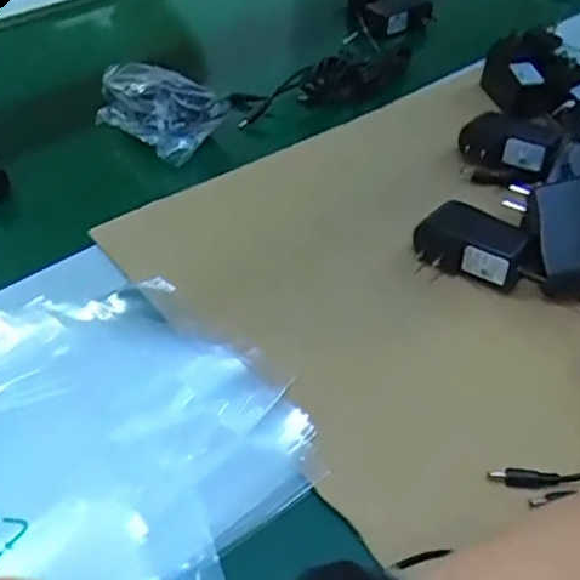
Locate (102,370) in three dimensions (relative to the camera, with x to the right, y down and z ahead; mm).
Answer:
(-110, 47, 407)

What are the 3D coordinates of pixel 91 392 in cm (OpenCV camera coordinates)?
(-11.3, 5.8, 39.6)

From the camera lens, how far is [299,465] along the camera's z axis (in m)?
0.373

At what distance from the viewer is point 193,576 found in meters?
0.328

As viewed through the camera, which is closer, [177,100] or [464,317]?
[464,317]

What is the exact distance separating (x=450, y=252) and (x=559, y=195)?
0.076 metres

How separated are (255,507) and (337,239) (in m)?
0.213

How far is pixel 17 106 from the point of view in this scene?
112.3 cm

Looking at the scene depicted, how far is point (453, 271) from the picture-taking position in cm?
47.8

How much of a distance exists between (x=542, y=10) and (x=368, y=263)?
588mm

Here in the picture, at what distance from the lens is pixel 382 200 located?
51.6 centimetres

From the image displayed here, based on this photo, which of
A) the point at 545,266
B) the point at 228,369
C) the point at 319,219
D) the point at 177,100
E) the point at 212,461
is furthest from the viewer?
the point at 177,100

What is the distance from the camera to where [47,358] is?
414mm

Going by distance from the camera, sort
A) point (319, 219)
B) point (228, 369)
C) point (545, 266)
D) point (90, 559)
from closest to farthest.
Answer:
point (90, 559) → point (228, 369) → point (545, 266) → point (319, 219)

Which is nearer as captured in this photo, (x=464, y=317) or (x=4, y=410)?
(x=4, y=410)

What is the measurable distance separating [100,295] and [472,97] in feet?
1.264

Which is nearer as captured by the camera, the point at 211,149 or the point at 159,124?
the point at 159,124

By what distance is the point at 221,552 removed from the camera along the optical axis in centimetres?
34.2

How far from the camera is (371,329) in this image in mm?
492

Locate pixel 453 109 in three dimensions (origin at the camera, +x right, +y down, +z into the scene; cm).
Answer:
(14.0, -15.5, 60.2)

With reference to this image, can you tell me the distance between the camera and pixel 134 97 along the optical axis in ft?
1.944

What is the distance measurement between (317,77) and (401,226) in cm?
22.5

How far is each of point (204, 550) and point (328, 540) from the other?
6.2cm
